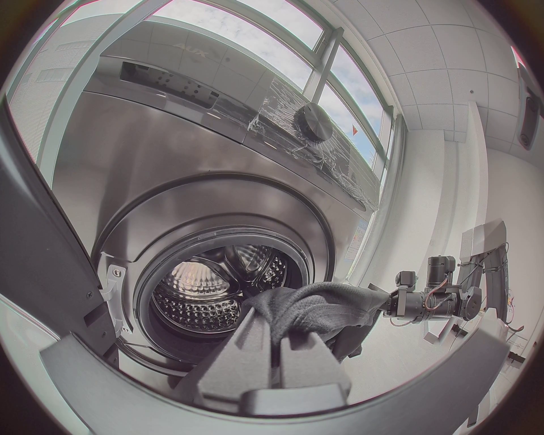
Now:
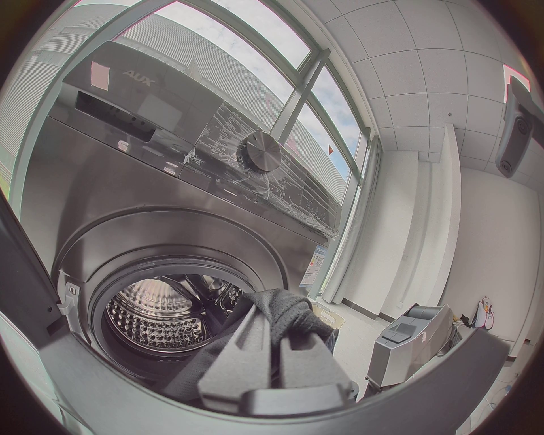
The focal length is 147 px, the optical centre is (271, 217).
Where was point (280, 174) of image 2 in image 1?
[330, 145]
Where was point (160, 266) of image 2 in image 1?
[221, 236]
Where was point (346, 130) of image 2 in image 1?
[366, 110]
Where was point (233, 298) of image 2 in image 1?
[269, 279]
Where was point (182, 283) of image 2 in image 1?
[221, 264]
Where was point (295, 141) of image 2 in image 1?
hidden
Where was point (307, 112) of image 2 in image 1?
[327, 92]
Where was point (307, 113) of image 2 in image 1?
[328, 93]
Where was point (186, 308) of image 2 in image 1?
[223, 290]
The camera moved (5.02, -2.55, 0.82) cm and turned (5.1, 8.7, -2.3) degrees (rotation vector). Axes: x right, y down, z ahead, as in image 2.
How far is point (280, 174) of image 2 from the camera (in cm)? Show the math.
Match in image 1: (330, 145)
Lens distortion: too large to triangulate
Depth ~ 22.1 cm
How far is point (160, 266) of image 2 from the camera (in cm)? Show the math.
Match in image 1: (221, 236)
Lens distortion: too large to triangulate
Depth ~ 15.0 cm
